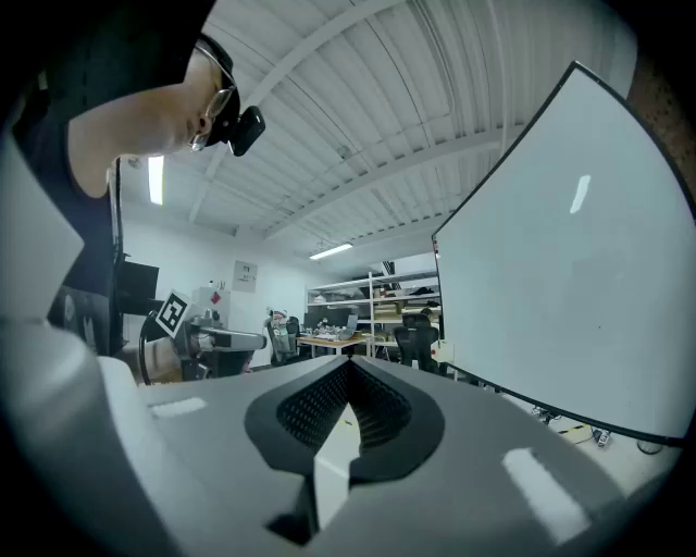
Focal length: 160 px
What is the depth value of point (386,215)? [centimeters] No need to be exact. around 281 cm
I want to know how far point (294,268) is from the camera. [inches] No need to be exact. around 153 in
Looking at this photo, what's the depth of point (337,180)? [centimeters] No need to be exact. around 198 cm
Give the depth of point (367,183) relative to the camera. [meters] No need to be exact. around 1.83 m
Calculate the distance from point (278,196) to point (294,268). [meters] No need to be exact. around 1.98 m
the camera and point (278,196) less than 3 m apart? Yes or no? yes
